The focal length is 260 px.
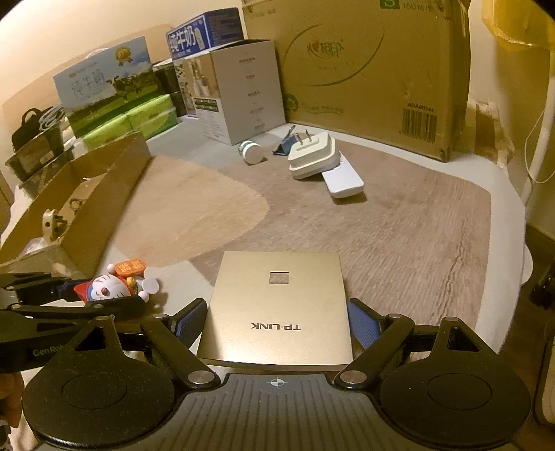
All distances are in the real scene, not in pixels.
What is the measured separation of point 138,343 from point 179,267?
0.559ft

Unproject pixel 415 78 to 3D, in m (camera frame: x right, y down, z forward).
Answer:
(0.189, -0.219, 0.265)

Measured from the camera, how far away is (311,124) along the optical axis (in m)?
0.455

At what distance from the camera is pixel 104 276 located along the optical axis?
176 mm

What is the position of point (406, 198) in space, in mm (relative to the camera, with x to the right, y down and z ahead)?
(148, -47, 270)

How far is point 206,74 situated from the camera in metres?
0.362

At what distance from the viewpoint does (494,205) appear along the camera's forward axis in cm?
23.8

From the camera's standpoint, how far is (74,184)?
1.469ft

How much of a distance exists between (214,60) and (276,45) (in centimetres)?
13.1

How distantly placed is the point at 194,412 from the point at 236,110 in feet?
1.482

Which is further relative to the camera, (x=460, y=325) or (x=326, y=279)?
(x=326, y=279)

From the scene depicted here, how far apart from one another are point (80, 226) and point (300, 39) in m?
0.431

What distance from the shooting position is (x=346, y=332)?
0.121 metres

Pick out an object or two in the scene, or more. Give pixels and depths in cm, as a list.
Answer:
- cardboard box [104, 184]: 29.8 cm
- gold TP-LINK box [278, 309]: 13.4 cm

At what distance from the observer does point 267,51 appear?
0.377 m

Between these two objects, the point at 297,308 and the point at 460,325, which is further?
the point at 297,308

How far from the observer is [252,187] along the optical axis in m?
0.329

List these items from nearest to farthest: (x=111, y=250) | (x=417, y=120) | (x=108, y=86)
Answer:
(x=111, y=250) < (x=417, y=120) < (x=108, y=86)
